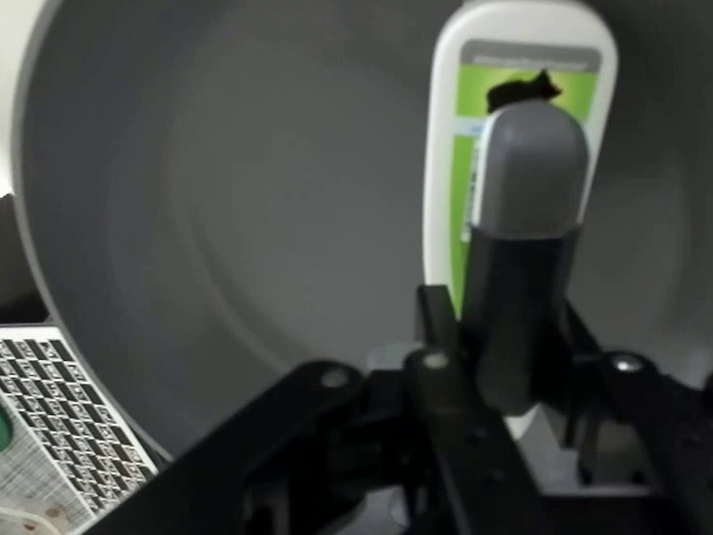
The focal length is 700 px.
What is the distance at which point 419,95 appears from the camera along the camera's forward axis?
7.74 inches

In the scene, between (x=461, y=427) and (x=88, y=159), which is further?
(x=88, y=159)

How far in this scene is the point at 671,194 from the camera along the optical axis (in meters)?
0.188

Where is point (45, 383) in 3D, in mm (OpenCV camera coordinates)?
(-249, 92, 560)

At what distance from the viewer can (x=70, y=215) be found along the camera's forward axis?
0.202 meters

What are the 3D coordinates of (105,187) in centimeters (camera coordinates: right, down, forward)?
(-7.3, -2.4, 20.4)

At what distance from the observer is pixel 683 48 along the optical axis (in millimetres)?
150

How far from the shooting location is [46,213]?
0.196m

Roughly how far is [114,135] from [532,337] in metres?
0.127

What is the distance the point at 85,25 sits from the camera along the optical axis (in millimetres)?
161

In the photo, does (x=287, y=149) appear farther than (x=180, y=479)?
Yes

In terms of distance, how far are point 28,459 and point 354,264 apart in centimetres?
59.1

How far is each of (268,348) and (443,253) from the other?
0.103 m

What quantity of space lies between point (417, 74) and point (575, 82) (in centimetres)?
5.6

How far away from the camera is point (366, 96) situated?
200 millimetres

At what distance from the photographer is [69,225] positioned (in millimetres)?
203

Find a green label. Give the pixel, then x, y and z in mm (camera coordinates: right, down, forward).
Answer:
(466, 80), at (24, -40, 149)
